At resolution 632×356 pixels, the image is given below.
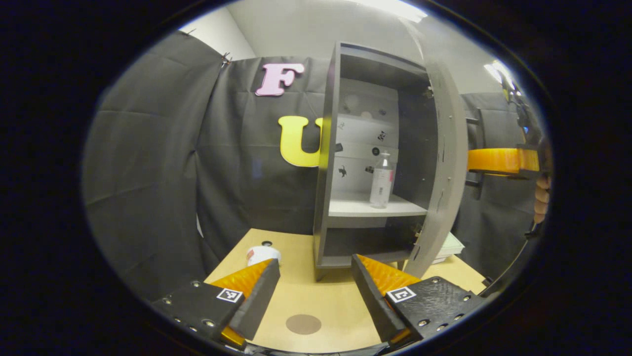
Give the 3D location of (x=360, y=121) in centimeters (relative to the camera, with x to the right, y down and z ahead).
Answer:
(21.6, -31.5, 67.0)

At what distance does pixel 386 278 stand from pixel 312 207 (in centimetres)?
81.0

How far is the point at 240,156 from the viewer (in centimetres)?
82.8

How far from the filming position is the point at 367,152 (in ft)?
2.278

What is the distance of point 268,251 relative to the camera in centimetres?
51.4

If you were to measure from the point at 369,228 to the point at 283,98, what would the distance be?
937 mm

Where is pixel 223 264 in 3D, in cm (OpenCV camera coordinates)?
(-38.7, 40.2, 49.7)

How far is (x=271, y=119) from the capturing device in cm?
81.0

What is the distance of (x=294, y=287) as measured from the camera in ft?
1.481

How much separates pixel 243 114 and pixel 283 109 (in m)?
0.238

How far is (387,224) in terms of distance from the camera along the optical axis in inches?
27.69

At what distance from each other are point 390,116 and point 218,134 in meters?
0.955

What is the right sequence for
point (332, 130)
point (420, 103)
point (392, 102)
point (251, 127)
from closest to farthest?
point (332, 130), point (420, 103), point (392, 102), point (251, 127)

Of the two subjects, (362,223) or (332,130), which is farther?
(362,223)

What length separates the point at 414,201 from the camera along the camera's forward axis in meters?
0.537

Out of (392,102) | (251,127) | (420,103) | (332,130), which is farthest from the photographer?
(251,127)

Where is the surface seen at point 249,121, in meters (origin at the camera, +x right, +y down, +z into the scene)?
(-0.375, -0.384, 0.798)

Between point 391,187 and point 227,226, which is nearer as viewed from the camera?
point 391,187

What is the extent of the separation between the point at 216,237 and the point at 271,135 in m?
0.848

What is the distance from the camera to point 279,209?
0.893 metres

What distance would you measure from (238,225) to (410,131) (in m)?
1.119

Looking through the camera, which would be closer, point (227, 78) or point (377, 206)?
point (377, 206)

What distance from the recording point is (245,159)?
830 millimetres
